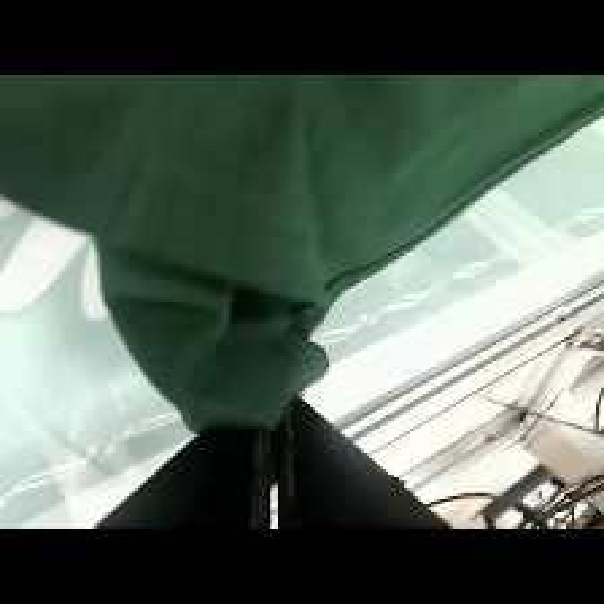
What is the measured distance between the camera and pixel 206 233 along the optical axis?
0.159 meters

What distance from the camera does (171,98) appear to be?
0.131 m

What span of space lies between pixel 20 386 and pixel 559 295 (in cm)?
28.2

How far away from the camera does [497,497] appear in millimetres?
643

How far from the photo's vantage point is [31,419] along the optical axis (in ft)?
0.575

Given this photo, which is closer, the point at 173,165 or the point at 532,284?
the point at 173,165

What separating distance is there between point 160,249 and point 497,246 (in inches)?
6.35

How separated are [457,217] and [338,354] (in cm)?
6.8

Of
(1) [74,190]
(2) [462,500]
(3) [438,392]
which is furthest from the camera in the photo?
(2) [462,500]

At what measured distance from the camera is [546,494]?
728mm

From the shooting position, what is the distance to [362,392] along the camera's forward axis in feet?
0.942

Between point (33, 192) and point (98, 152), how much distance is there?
0.015m

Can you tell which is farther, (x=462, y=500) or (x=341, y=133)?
(x=462, y=500)

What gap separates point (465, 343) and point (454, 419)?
0.085 metres

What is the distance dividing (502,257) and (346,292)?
0.090 metres

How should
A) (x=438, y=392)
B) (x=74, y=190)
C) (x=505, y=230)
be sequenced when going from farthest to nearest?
(x=438, y=392) > (x=505, y=230) > (x=74, y=190)

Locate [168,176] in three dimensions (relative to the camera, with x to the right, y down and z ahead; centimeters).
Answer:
(-2.5, -3.1, 14.6)

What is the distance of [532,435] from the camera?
19.87 inches

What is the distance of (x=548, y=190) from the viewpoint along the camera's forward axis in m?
0.256

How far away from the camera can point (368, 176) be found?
7.28 inches

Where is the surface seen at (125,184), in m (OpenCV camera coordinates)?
(-0.034, -0.028, 0.140)

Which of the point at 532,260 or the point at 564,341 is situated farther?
the point at 564,341

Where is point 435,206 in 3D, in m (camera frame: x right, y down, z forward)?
(0.051, -0.035, 0.214)
